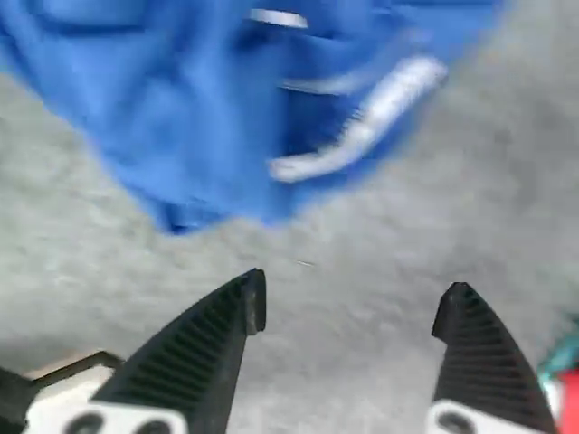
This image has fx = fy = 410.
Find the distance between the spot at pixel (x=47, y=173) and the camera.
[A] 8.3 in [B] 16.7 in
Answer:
A
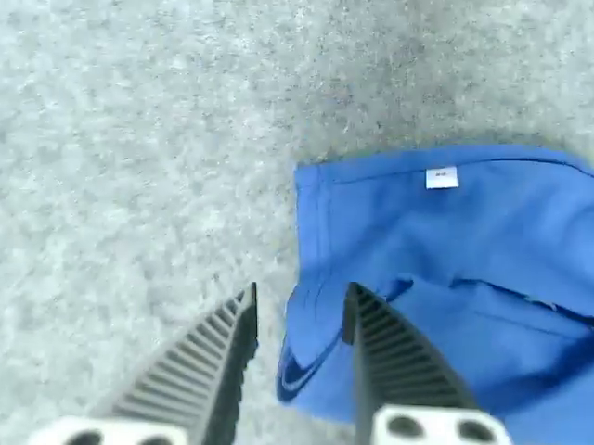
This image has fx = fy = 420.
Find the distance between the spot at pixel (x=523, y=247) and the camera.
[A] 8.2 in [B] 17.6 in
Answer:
A
